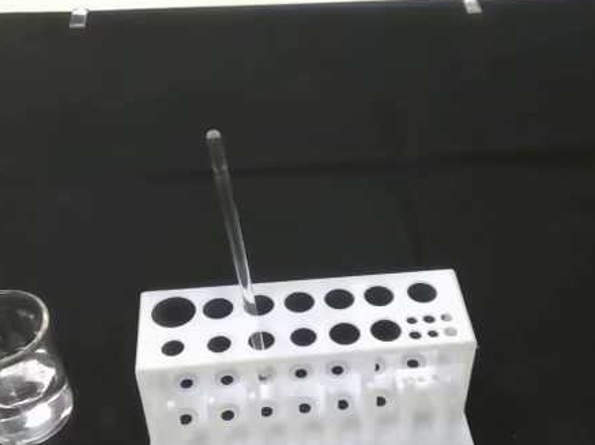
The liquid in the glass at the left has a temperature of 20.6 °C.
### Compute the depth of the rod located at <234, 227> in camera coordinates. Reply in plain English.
53 cm, roughly.

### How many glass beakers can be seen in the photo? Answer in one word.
One

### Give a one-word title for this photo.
Labware

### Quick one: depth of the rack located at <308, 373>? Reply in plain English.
57 cm or so.

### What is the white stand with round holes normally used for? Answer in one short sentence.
It is used to hold test tubes upright.

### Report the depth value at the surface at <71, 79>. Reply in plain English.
Its depth is about 96 cm.

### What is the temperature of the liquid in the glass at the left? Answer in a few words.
20.6 °C

